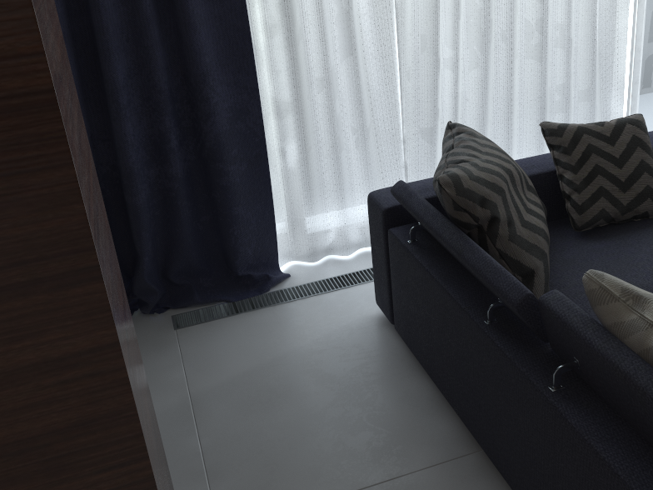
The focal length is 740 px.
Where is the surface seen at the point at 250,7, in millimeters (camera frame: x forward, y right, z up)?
(2695, -282, 877)

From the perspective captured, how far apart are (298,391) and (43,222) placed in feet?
4.87

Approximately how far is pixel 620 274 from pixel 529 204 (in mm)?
354

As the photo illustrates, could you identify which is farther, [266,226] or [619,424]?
[266,226]

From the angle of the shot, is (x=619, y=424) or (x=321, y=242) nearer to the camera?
(x=619, y=424)

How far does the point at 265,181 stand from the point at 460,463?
4.54 ft

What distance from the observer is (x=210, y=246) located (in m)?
3.05

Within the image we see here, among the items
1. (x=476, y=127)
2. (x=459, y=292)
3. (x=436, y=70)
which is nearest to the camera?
(x=459, y=292)

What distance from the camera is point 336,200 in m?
3.13

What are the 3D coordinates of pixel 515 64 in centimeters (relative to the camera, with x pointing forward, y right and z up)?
(313, 82, 78)

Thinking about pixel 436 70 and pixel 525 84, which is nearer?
pixel 436 70

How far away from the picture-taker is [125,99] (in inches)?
103

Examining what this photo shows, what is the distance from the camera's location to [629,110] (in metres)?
3.49

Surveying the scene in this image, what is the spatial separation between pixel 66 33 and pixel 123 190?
0.59 m

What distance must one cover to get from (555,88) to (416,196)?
53.1 inches

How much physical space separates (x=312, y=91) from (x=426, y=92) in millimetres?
484

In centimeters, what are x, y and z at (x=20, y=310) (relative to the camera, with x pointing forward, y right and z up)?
(114, -46, -10)

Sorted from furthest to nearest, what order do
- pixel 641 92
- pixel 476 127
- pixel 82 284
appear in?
pixel 641 92 > pixel 476 127 > pixel 82 284

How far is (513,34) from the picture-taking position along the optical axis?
304 cm

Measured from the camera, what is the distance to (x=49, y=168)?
1068 mm

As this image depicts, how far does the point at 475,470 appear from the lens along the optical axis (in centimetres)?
205

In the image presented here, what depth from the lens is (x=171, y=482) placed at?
187 cm

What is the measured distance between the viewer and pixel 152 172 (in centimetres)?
281
